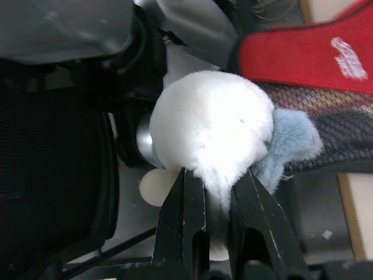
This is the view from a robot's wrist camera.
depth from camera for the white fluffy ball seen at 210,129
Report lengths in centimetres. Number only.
7.7
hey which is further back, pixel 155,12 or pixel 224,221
pixel 155,12
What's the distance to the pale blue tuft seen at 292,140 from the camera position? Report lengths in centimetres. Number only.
8.5
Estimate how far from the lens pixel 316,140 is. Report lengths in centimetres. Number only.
8.4
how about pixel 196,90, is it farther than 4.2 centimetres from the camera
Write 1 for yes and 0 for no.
1
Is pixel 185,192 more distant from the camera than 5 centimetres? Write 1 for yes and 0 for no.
1
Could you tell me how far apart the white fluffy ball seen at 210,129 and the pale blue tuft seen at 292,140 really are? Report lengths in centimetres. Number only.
3.3
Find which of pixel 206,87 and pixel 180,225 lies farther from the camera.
pixel 206,87
